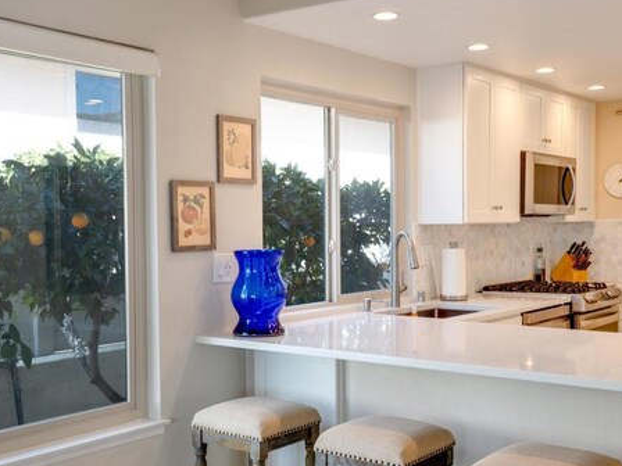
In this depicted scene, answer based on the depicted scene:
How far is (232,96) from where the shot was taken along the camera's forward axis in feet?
11.5

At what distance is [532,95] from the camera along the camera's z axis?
514 cm

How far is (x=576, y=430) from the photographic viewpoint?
8.63 ft

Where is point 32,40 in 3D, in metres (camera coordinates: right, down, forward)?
(-0.93, -0.64, 2.71)

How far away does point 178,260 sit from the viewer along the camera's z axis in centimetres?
325

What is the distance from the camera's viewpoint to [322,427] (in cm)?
325

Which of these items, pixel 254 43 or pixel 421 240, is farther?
pixel 421 240

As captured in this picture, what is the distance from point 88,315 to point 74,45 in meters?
0.99

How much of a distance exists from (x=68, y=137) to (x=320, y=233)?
159 cm

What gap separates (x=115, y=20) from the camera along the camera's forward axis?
3031mm

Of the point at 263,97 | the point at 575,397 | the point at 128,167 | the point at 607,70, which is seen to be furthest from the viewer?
the point at 607,70

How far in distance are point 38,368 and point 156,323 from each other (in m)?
0.50

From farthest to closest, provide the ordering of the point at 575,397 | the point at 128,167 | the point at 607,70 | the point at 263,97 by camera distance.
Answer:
the point at 607,70, the point at 263,97, the point at 128,167, the point at 575,397

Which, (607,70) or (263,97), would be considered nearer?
(263,97)

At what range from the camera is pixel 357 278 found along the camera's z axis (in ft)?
14.5

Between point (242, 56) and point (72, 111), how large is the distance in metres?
0.87

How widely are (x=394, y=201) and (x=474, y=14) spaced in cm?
145

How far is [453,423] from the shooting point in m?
2.92

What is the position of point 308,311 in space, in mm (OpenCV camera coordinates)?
(-10, 392, 3995)

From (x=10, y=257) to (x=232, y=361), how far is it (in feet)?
3.67

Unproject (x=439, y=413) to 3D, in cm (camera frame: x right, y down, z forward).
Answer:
(48, 67, 296)

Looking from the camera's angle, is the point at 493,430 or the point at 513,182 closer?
the point at 493,430

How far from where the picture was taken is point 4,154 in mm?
2754
